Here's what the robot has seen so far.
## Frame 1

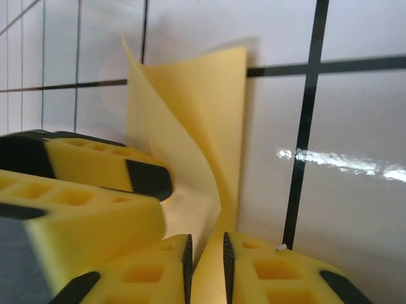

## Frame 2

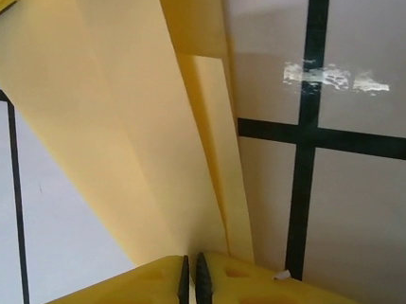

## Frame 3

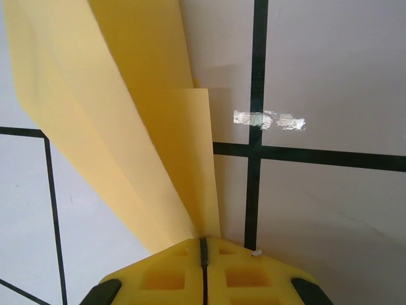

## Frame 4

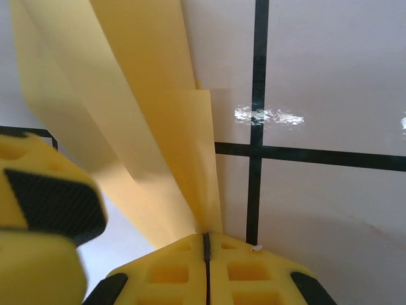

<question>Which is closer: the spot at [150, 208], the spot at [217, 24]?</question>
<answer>The spot at [217, 24]</answer>
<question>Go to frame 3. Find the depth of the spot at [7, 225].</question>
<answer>Roughly 151 mm</answer>
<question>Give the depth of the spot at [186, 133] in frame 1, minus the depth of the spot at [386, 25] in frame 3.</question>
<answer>54 mm</answer>
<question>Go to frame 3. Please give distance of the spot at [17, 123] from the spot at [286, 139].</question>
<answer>Roughly 131 mm</answer>
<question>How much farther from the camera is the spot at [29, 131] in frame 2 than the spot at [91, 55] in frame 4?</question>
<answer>47 mm</answer>
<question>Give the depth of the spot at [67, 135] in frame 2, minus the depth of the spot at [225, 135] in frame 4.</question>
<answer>28 mm</answer>
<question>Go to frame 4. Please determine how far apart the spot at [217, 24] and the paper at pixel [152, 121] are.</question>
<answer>Roughly 36 mm</answer>
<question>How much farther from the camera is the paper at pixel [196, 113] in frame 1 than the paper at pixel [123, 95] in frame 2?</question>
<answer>21 mm</answer>
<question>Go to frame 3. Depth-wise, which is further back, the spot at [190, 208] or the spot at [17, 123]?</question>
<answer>The spot at [17, 123]</answer>
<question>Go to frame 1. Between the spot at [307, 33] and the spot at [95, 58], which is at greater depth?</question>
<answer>The spot at [95, 58]</answer>
